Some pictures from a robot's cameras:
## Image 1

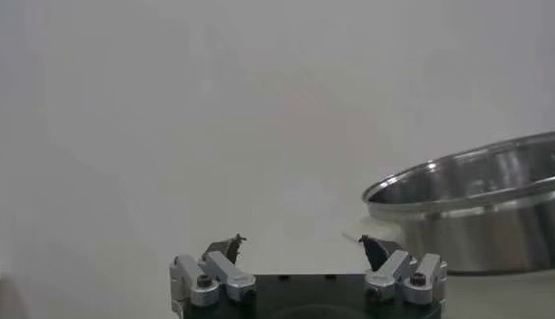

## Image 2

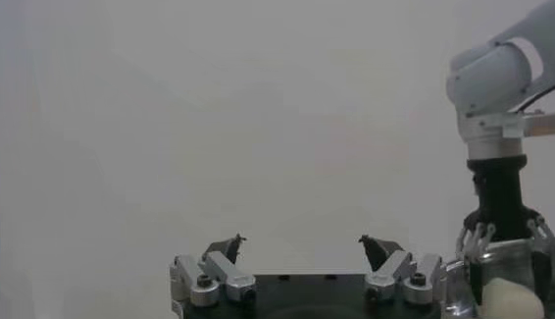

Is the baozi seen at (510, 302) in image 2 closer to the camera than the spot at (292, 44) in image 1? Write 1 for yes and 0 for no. 1
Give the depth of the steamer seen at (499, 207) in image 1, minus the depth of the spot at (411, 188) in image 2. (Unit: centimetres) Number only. -39.0
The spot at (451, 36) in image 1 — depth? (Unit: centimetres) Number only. 67.9
